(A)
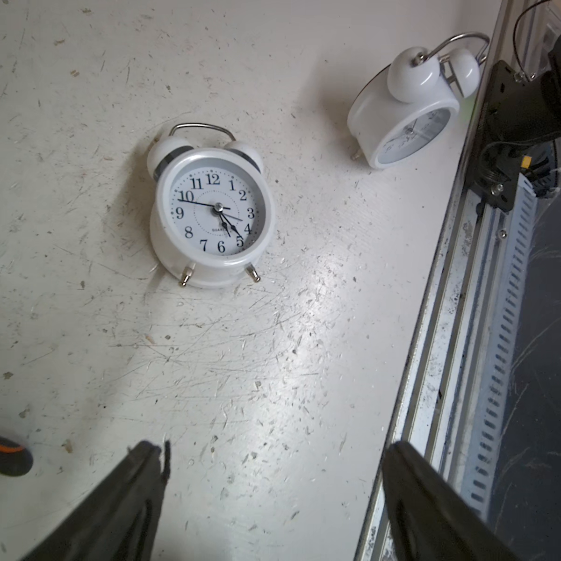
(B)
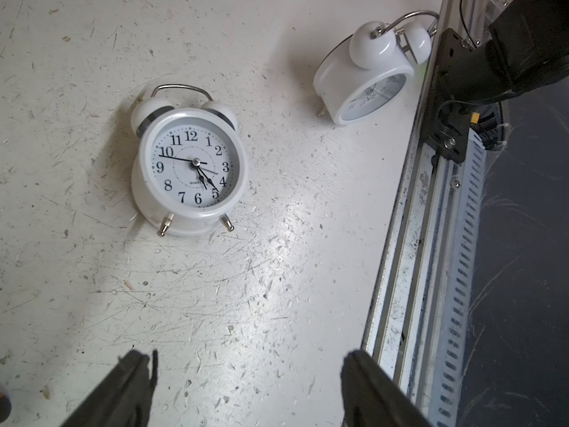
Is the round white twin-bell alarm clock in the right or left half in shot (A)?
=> right
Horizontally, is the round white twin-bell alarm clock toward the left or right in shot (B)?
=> left
